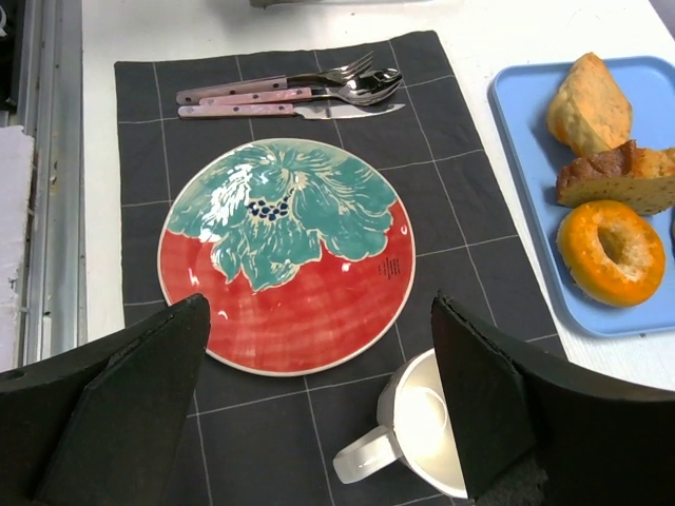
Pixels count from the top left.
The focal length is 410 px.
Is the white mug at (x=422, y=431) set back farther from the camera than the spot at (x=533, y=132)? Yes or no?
no

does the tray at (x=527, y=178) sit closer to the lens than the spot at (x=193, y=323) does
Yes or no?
no

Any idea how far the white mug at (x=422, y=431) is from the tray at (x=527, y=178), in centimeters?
26 centimeters

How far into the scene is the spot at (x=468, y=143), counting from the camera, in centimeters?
43 centimeters

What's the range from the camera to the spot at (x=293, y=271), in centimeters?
36 centimeters

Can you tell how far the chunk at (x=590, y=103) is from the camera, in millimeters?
392 millimeters

